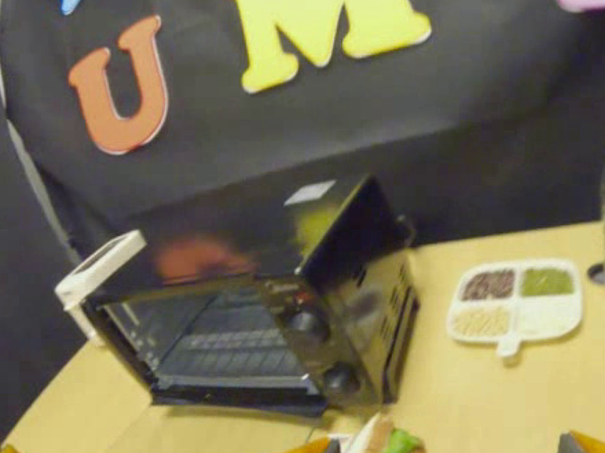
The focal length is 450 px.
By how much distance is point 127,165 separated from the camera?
1.02 m

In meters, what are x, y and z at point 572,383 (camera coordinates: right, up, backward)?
(0.250, -0.171, -0.337)

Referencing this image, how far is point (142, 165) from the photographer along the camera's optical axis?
1.00 meters

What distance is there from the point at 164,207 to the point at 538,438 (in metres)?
0.93

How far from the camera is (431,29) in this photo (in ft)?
2.12

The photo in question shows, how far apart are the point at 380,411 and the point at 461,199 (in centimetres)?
46.7

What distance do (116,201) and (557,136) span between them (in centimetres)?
100.8

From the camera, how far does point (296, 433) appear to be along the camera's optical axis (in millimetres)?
420

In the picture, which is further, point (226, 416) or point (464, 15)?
point (464, 15)

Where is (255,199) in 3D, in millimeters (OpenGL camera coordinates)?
(-99, 62, -904)

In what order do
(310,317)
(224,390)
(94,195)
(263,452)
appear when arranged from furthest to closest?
(94,195) → (224,390) → (263,452) → (310,317)

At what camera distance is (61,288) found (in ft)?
2.64

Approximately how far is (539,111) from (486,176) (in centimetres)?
15.7

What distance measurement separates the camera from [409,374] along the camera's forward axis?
0.45 m

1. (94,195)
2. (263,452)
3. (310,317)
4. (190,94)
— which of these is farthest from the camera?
(94,195)

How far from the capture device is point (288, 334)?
14.79 inches

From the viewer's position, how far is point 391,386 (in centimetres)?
40.4

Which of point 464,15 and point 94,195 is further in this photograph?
point 94,195

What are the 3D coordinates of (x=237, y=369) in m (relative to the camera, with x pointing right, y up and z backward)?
(-0.085, -0.186, -0.497)

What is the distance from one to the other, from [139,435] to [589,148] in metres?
0.84

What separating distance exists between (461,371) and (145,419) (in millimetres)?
438

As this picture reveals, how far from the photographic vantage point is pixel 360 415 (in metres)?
0.41

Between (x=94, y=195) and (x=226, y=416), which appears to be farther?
(x=94, y=195)
